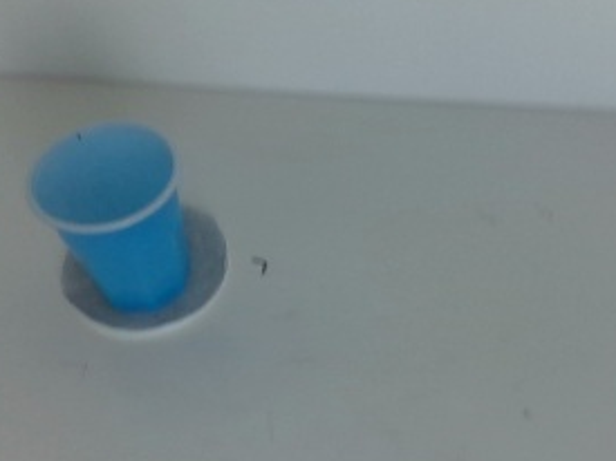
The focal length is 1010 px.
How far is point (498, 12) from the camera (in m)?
0.57
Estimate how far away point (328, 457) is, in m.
0.48
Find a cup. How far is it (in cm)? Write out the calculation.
Location: (101, 177)
Edge pixels: (93, 127), (122, 310)
Size in the image = sqrt((122 - 93)**2 + (310 - 127)**2) = 185 px
Real size ~ 9.4 cm
Depth = focal length * real size / size in the image = 1010 * 9.4 / 185 = 51.3 cm
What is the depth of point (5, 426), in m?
0.49
